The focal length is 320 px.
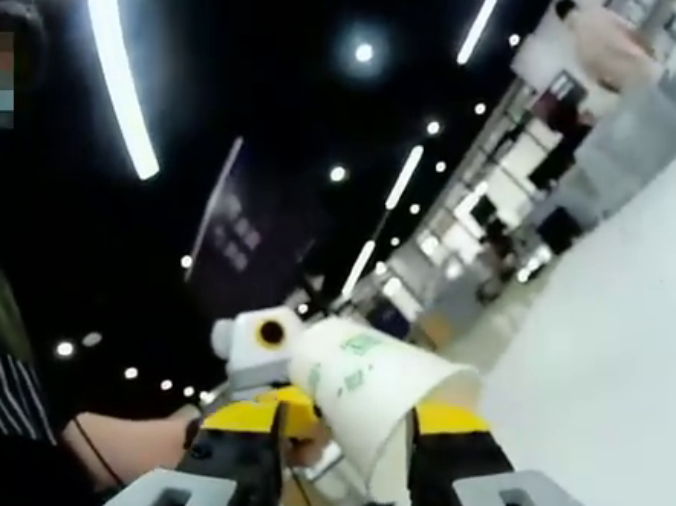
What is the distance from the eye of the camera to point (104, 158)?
5.726ft

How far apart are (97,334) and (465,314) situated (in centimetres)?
510.6

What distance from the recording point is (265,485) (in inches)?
2.37

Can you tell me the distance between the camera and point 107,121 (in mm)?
1575

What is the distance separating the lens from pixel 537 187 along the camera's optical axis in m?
4.270

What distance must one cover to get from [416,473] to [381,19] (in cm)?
313.1

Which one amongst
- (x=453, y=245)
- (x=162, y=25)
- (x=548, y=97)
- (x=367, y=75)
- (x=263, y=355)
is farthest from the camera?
(x=453, y=245)

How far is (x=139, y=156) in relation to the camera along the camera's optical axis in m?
1.545

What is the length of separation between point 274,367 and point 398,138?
4.128 metres

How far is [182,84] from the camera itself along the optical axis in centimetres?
177.9

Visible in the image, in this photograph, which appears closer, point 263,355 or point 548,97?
point 263,355

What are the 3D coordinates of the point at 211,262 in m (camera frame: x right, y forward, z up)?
(-0.391, 0.958, -0.027)

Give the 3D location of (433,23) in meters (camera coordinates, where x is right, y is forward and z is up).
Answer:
(0.983, 2.669, 2.402)

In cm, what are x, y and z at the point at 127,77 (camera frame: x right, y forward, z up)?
(-97.7, 111.1, 82.0)

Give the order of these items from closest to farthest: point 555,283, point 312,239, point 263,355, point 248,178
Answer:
point 263,355, point 312,239, point 248,178, point 555,283

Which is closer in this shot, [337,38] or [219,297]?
[219,297]

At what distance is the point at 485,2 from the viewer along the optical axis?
2.356 metres

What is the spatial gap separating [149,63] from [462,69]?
12.267 feet

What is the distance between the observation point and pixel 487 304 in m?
4.791

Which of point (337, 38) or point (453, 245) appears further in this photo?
point (453, 245)

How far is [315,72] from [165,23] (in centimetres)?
137.7

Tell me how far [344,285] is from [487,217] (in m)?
2.778

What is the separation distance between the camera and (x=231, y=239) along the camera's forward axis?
2.854 feet
